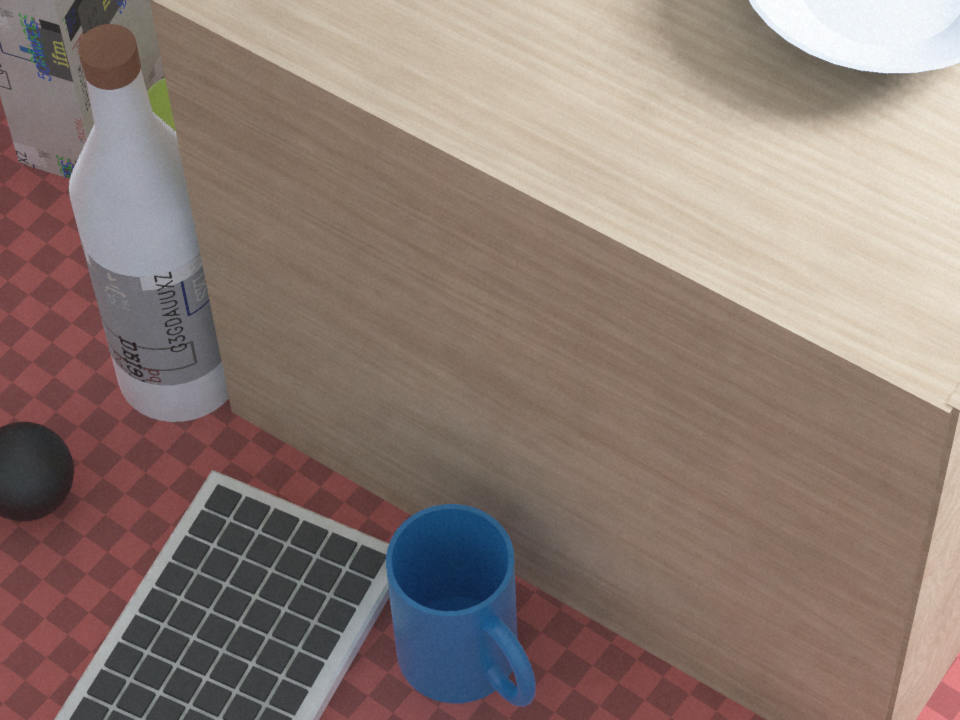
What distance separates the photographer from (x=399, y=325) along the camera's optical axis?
1.392m

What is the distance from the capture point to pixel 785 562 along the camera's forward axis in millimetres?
1334

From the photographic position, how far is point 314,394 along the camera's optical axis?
4.976ft

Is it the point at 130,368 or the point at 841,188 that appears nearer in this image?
the point at 841,188

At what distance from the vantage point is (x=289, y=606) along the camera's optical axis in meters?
1.510

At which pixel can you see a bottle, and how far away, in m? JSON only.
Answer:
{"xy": [143, 241], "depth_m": 1.450}

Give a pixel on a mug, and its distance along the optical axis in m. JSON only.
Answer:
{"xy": [456, 578], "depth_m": 1.507}

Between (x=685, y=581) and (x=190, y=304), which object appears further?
(x=190, y=304)

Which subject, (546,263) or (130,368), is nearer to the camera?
(546,263)

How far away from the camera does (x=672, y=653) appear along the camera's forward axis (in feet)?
4.886

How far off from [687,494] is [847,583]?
0.092 meters

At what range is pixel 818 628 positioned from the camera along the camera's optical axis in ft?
4.479

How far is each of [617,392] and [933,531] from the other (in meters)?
0.172

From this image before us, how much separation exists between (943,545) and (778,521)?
8.2cm

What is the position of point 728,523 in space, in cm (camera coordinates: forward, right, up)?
(133.9, 12.5, -8.2)

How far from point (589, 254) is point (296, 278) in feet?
0.802

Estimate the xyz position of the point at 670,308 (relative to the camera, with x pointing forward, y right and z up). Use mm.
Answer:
(1221, 87, 24)

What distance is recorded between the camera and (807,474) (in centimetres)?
125.8

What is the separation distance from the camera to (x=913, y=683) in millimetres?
1406
